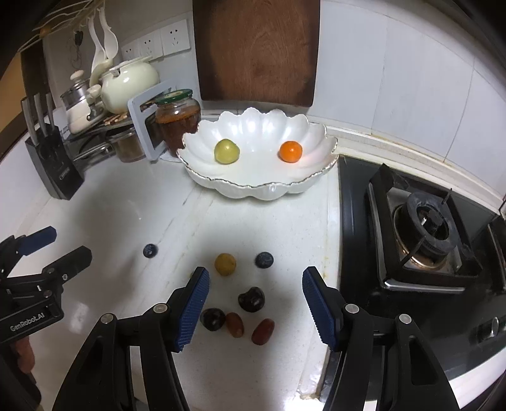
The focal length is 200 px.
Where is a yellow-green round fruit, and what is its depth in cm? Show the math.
Location: (225, 150)
Opposite edges: (226, 138), (226, 164)
Size in the image = 164 - 138 = 26 px
True size ≈ 4.7 cm
Distance from the camera = focal length * true size / size in the image = 200 * 4.7 / 26 = 36.2 cm
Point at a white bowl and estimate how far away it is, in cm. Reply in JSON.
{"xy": [259, 174], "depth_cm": 34.1}
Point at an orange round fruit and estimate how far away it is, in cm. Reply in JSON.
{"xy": [290, 150], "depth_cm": 34.1}
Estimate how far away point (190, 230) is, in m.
0.277
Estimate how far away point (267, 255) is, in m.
0.234
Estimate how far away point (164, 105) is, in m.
0.309
